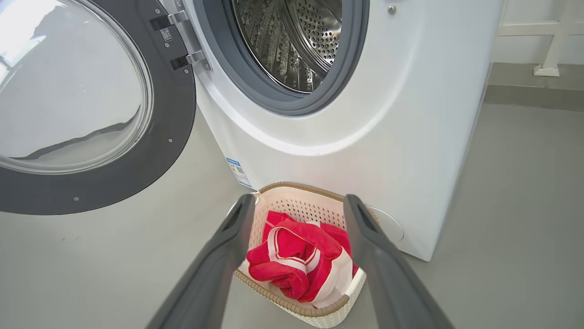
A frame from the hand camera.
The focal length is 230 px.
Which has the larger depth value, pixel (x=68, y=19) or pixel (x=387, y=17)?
pixel (x=68, y=19)
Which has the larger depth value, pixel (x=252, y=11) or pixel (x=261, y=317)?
pixel (x=252, y=11)
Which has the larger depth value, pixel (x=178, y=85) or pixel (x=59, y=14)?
pixel (x=178, y=85)
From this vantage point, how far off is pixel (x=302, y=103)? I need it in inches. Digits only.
14.6
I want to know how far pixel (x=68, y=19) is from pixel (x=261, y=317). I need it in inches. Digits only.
22.7
